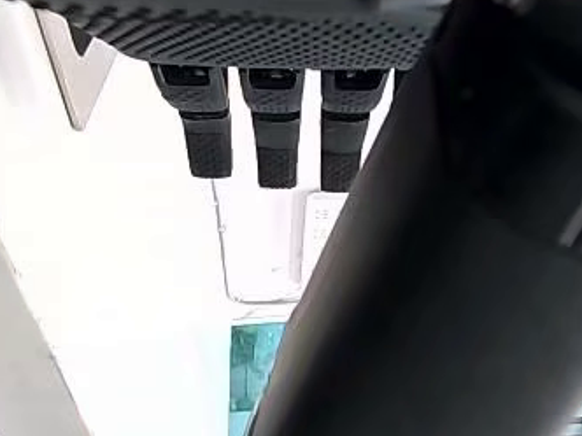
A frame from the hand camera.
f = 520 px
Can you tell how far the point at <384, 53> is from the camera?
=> I'd say 3.3in.
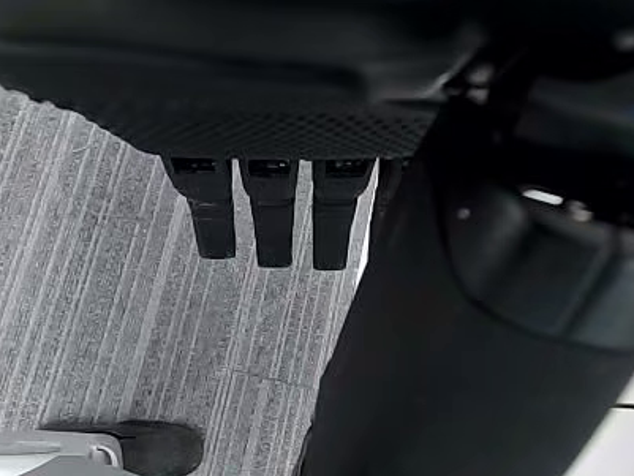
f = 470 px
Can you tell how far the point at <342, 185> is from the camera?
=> I'd say 4.6in.
